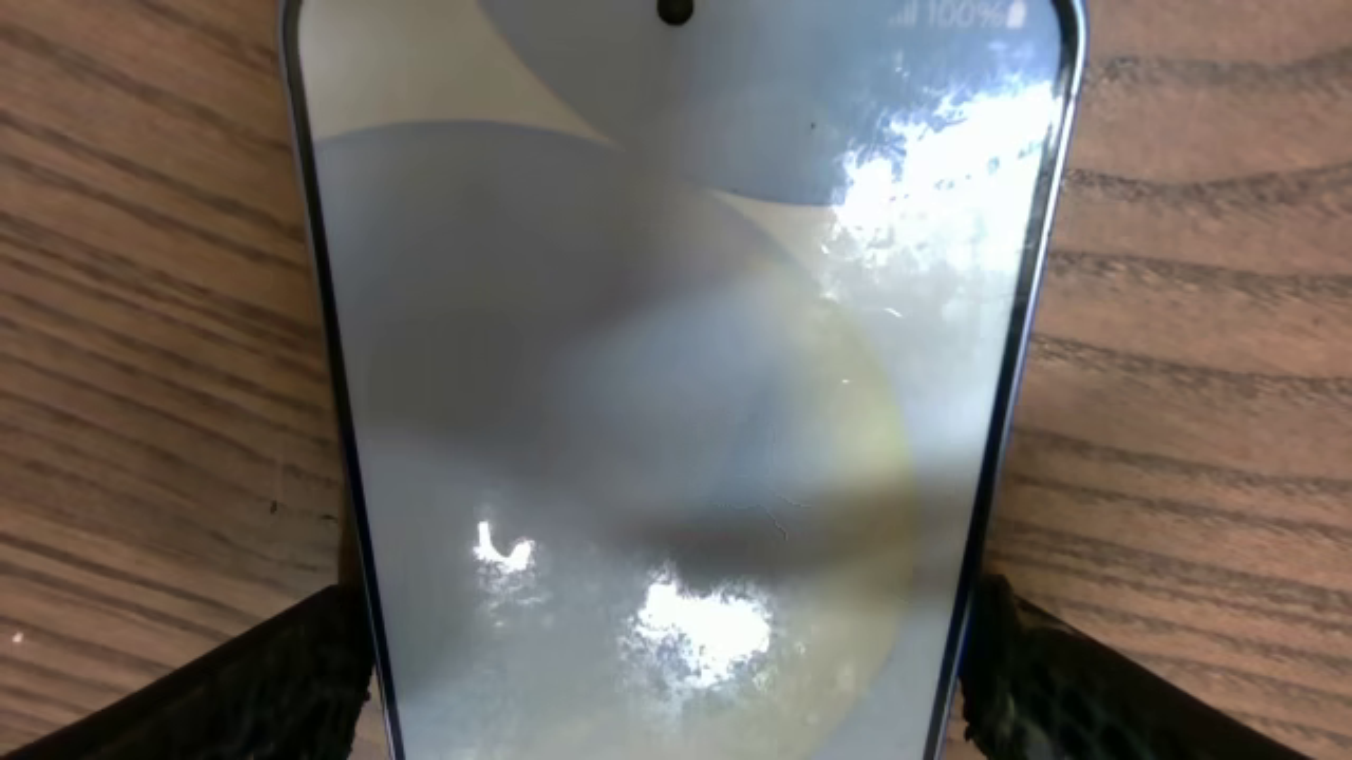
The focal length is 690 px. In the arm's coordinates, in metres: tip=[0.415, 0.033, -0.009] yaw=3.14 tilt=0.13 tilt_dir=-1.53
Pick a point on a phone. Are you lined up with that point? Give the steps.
Phone: at (679, 207)
Where the gripper would land: (670, 623)
Error right in the image ≈ 0.001 m
Error up in the image ≈ 0.057 m
Image right, in the arm's axes = (cos(yaw), sin(yaw)) = (cos(3.14), sin(3.14)) = (-1.000, 0.002)
Image up, in the arm's axes = (-sin(yaw), cos(yaw)) = (-0.002, -1.000)
Move = error right × image right + error up × image up = 0.001 × (-1.000, 0.002) + 0.057 × (-0.002, -1.000) = (-0.001, -0.057) m
Goal = tip + move = (0.415, 0.033) + (-0.001, -0.057) = (0.414, -0.024) m
Length of the move = √((-0.001)² + (-0.057)²) = 0.057 m
Lined up (within 0.02 m)? 0.057 ≥ 0.02, so no
